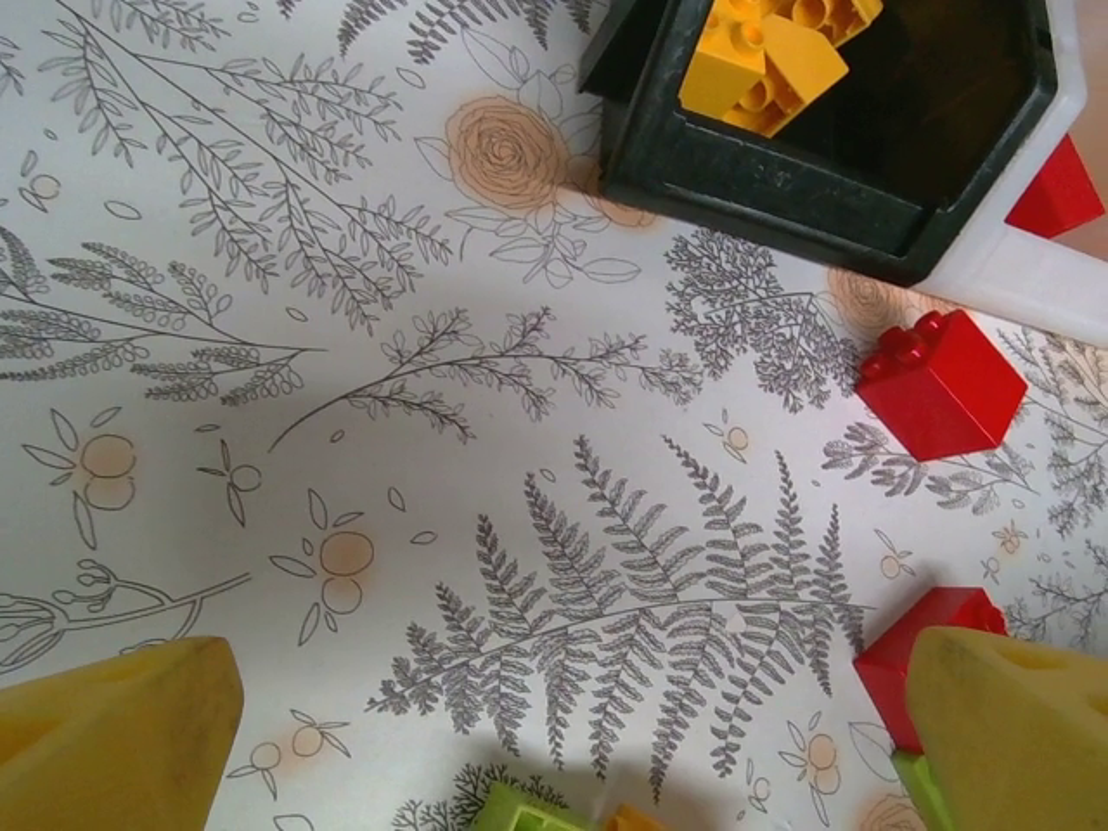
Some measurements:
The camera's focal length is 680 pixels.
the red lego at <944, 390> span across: 0.052 m.
